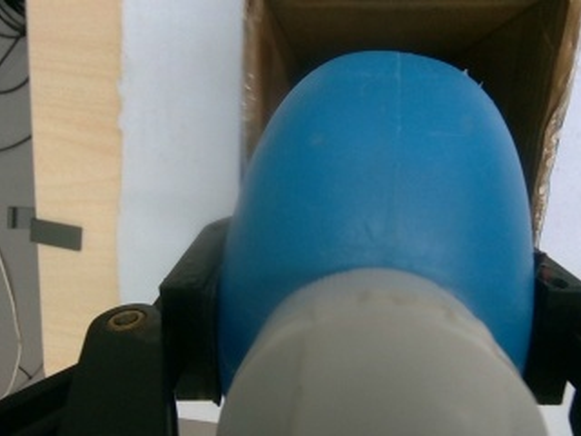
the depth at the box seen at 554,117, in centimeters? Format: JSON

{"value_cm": 12}

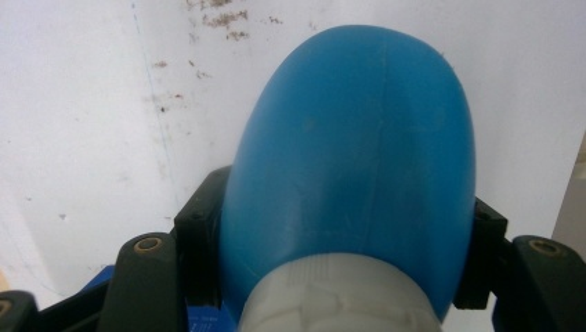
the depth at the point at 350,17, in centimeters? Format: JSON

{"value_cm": 19}

